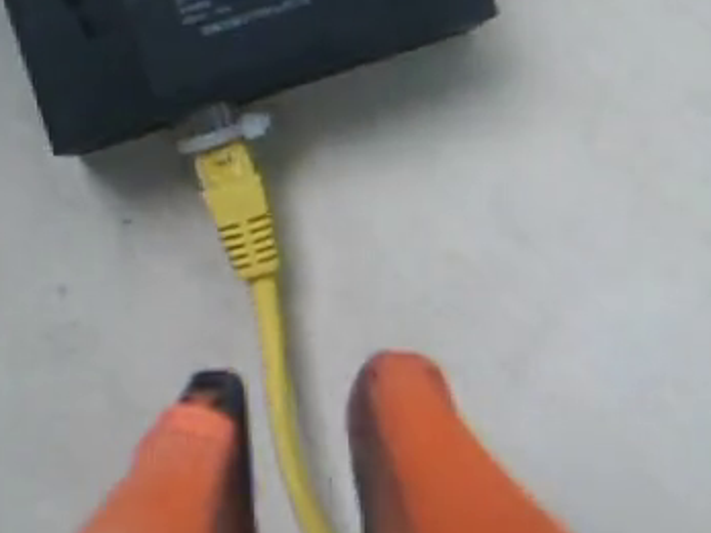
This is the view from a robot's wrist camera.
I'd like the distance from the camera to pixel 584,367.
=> about 0.206 meters
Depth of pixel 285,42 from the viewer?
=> about 0.168 meters
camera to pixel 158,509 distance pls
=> about 0.085 meters
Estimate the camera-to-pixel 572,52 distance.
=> about 0.198 meters
